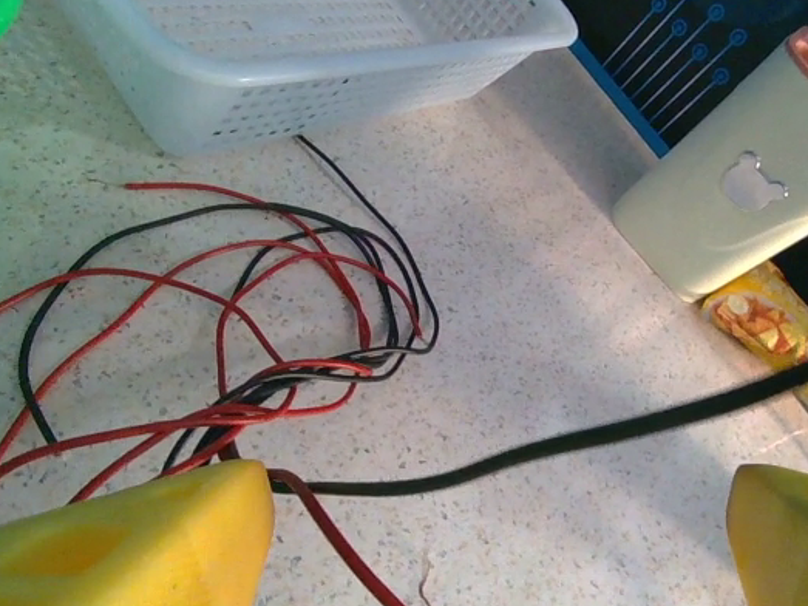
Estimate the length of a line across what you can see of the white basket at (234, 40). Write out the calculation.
True size ≈ 32.6 cm
Opposite edges: (81, 30), (575, 30)
Apparent size = 575 - 81 = 494 px
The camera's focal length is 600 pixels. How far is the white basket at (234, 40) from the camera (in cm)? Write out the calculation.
Depth = focal length · true size / apparent size = 600 · 32.6 / 494 = 39.6 cm
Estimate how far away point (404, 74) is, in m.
0.37
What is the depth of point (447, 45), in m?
0.35
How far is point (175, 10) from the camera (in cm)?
38.9
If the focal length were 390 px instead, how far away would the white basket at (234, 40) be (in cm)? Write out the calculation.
Depth = focal length · true size / apparent size = 390 · 32.6 / 494 = 25.7 cm
